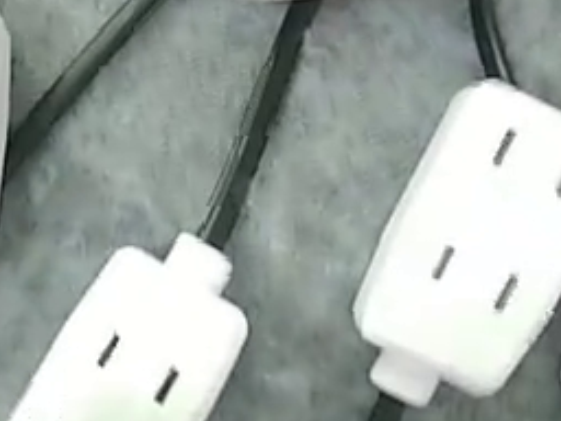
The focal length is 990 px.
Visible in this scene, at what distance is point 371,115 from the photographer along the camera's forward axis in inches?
7.96

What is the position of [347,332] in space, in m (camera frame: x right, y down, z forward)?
(0.013, 0.024, 0.196)

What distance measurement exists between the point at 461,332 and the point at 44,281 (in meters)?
0.079

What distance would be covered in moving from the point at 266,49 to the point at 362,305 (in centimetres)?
5.5

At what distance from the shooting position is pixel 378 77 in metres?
0.203

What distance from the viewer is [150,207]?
19.4 centimetres

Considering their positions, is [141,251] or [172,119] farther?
[172,119]

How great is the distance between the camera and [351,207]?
7.85 inches

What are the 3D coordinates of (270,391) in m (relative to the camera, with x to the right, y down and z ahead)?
(-0.002, 0.035, 0.192)

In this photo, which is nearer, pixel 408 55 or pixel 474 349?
pixel 474 349

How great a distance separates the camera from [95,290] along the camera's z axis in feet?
0.568

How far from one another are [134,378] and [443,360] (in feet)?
0.181

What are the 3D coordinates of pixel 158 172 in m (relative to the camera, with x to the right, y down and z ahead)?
(-0.024, -0.008, 0.196)

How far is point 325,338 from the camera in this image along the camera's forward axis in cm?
19.5

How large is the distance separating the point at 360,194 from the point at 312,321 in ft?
0.088

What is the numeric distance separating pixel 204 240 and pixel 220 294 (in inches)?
0.45

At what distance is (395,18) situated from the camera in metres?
0.205

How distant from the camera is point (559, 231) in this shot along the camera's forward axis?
17.9cm

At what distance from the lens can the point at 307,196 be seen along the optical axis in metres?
0.199

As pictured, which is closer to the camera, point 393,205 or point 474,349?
point 474,349

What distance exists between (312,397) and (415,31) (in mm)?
75
